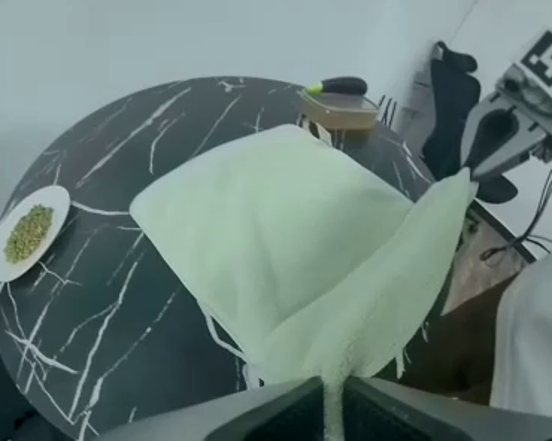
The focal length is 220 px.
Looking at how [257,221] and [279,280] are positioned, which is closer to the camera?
[279,280]

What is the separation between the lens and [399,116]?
1.407 m

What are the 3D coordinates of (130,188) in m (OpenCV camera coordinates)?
(-0.200, -0.050, 0.303)

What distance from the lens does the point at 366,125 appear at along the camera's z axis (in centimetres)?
46.2

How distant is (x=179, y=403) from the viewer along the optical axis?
0.141 metres

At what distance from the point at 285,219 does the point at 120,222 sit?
0.201 metres

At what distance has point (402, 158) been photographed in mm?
405

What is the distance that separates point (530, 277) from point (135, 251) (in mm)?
428

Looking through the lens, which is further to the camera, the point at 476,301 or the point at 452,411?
the point at 476,301

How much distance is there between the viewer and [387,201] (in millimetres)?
302

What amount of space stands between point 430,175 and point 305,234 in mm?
316

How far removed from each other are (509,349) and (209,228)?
0.327 m

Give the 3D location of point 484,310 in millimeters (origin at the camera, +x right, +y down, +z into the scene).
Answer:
(255, 102, 187)

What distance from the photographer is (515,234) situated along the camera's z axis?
1144 millimetres

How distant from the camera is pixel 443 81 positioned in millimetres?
1026

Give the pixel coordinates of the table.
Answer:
[99,327]

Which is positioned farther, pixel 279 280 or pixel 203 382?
pixel 279 280

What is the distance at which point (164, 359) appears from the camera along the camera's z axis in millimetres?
164
